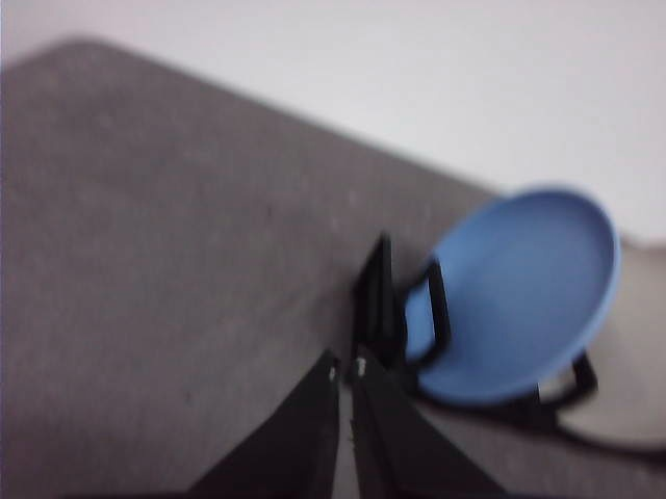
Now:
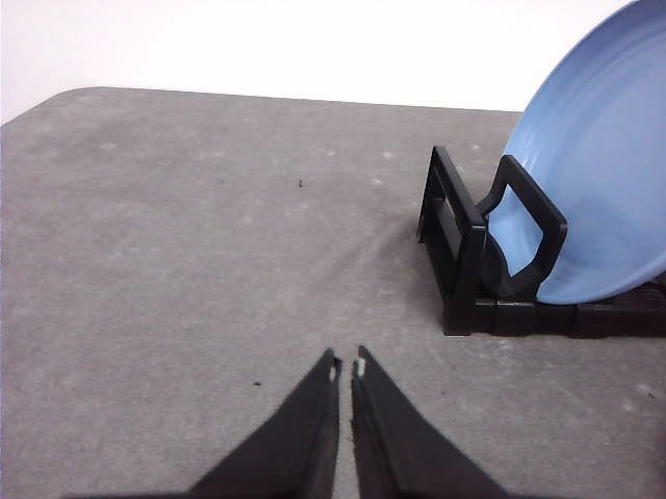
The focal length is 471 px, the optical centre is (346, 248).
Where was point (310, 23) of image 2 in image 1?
[320, 51]
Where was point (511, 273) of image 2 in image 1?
[406, 353]
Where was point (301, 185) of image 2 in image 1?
[269, 212]
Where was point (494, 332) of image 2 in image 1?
hidden
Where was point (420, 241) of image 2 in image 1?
[351, 299]
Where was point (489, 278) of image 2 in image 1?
[388, 352]
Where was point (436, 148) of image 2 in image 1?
[383, 235]
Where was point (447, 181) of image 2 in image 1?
[380, 273]
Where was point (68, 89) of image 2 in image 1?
[75, 35]
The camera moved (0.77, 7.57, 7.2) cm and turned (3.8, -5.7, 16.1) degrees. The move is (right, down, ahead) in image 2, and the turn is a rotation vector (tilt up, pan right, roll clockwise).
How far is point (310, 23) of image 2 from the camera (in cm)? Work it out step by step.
In image 1: (320, 51)
Lens distortion: small
Corrected for the turn = (320, 51) rotated by (-3.8, 5.7, -16.1) degrees = (319, 95)
Disparity in y = 95 - 23 = 72 px
Pixels from centre = 95 - 248 = -153 px
Depth = (focal length * move down - pixels from centre * move ahead) / disparity = (471 * 7.57 - (-153) * 7.2) / 72 = (3565.47 - (-1101.6)) / 72 = 4667.07 / 72 = 64.8 cm
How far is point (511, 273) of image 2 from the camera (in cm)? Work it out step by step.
In image 1: (406, 353)
Lens distortion: small
Corrected for the turn = (406, 353) rotated by (-3.8, 5.7, -16.1) degrees = (488, 360)
Disparity in y = 360 - 273 = 87 px
Pixels from centre = 360 - 248 = 112 px
Depth = (focal length * move down - pixels from centre * move ahead) / disparity = (471 * 7.57 - 112 * 7.2) / 87 = (3565.47 - 806.4) / 87 = 2759.07 / 87 = 31.7 cm
